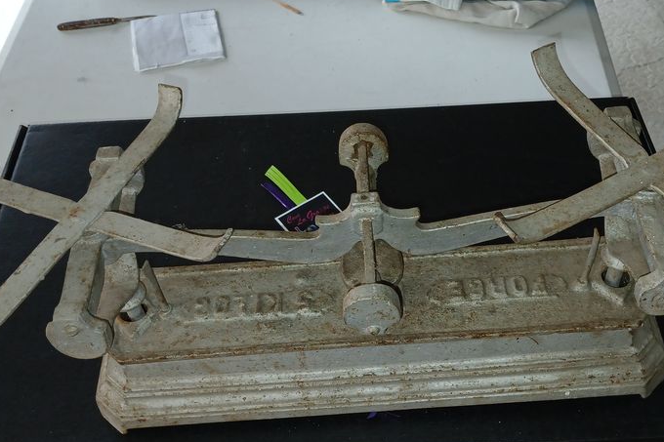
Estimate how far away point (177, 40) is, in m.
0.919
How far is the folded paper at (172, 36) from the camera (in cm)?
92.1
